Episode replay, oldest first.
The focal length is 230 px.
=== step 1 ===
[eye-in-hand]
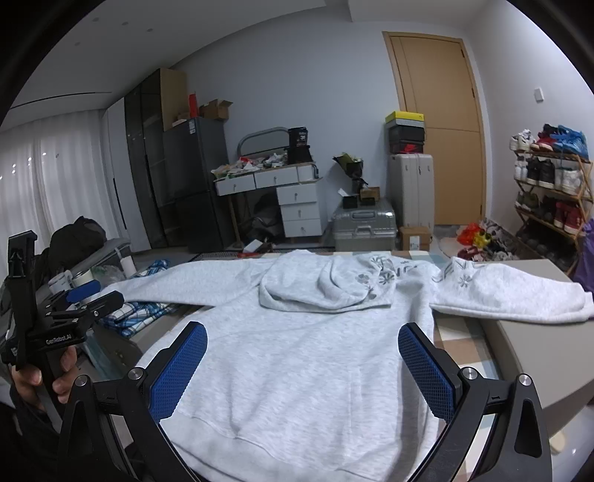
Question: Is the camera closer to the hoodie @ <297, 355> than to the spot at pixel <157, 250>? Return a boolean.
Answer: true

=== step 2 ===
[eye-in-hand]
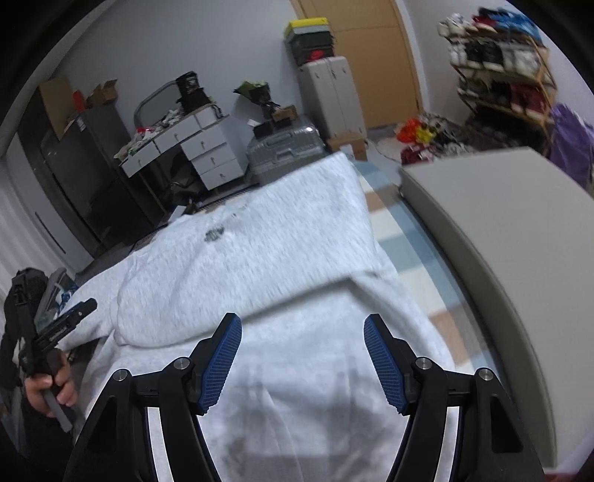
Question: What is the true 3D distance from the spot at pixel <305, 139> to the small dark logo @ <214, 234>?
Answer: Looks like 1.162 m.

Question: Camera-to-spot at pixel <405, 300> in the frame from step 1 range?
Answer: Roughly 0.427 m.

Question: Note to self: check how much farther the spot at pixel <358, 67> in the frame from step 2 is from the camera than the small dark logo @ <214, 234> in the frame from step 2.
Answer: Depth difference is 1.081 m.

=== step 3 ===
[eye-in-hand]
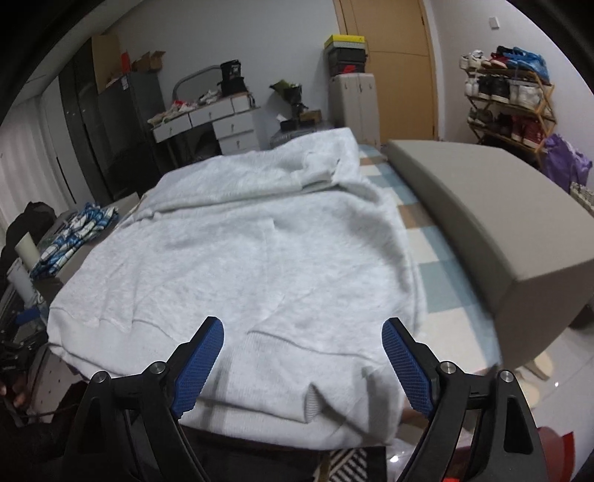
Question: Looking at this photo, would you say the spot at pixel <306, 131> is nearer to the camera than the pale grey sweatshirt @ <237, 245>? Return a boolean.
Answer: false

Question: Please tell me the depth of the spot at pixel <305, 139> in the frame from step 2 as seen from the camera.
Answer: Roughly 1.278 m.

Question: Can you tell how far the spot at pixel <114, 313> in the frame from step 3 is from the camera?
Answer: Close to 0.204 m.

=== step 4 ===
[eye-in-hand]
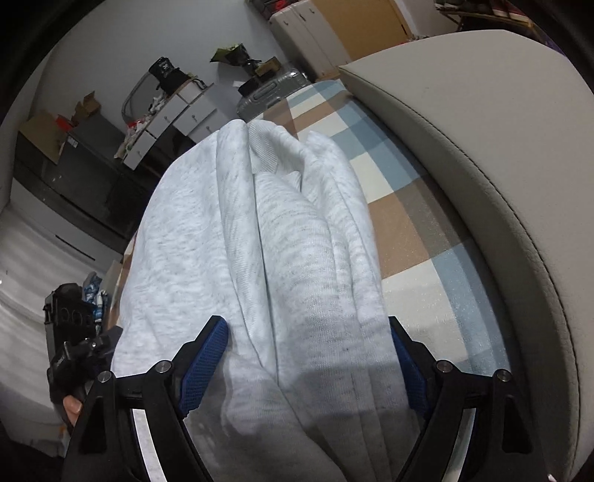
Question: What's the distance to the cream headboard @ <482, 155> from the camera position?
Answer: Somewhere near 0.076 m.

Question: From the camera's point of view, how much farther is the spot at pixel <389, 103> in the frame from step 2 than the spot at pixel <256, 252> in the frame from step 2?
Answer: Estimated 1.370 m.

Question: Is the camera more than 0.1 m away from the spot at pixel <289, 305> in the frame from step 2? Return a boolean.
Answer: true

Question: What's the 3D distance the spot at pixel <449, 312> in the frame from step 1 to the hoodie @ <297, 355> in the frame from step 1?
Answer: I get 0.285 m.

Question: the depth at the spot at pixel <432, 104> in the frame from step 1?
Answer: Close to 1.642 m.

